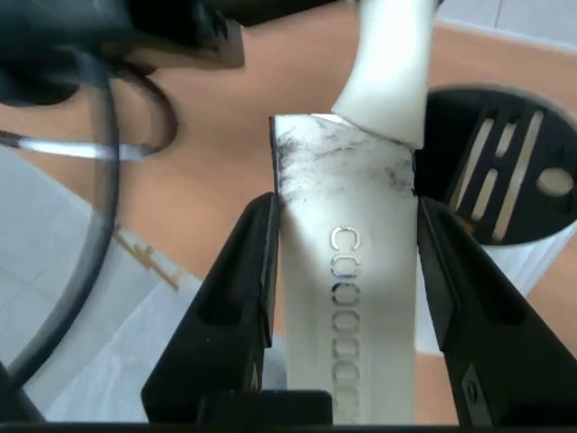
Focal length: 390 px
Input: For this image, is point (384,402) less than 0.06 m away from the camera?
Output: no
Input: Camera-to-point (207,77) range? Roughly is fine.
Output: approximately 0.76 m
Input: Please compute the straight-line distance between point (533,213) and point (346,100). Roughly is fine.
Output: approximately 0.17 m
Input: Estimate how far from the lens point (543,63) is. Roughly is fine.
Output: approximately 0.58 m
